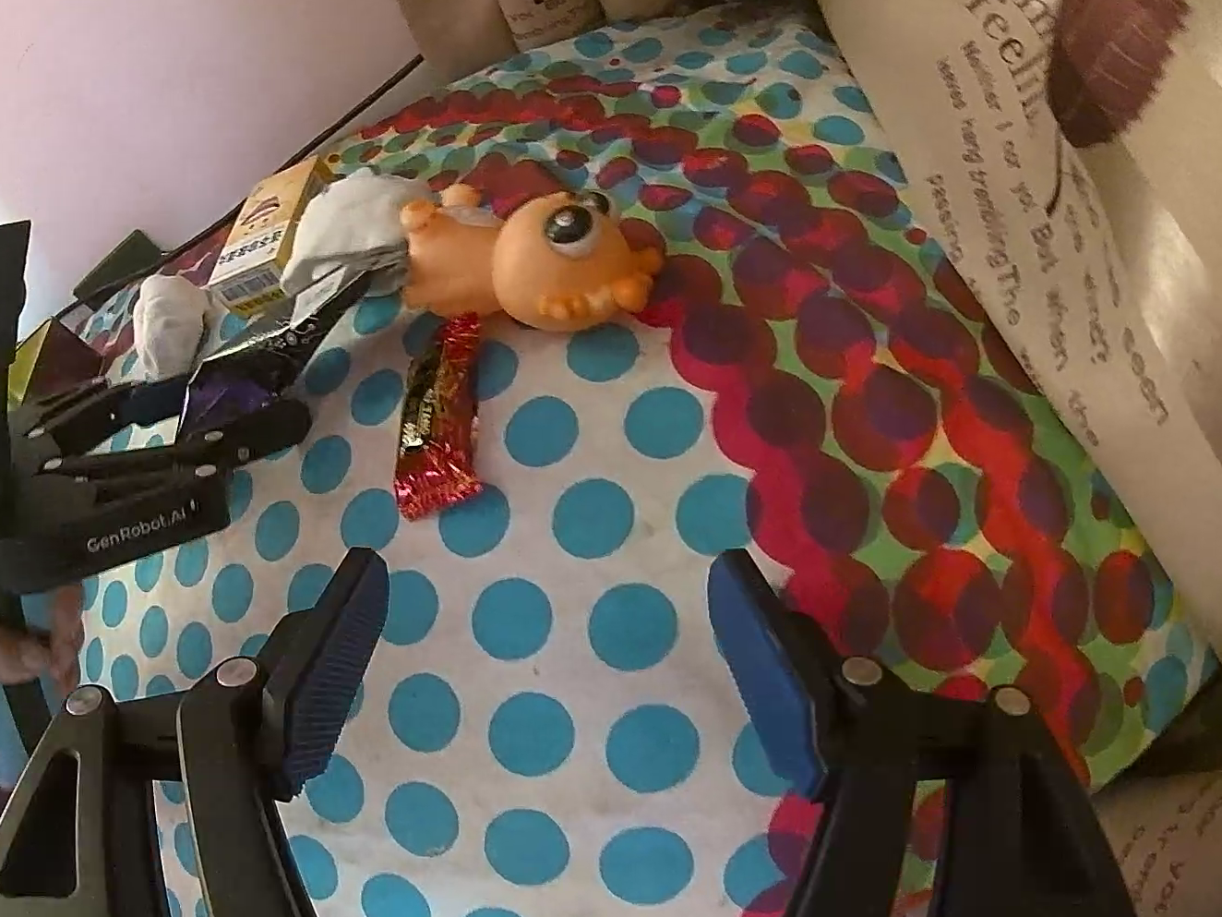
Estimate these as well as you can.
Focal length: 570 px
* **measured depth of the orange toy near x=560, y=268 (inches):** 6.3
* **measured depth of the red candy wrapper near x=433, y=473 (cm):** 17.0
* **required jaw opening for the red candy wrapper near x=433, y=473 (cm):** 2.4
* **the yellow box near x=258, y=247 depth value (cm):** 24.4
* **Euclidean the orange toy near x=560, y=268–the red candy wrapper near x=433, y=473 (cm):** 7.2
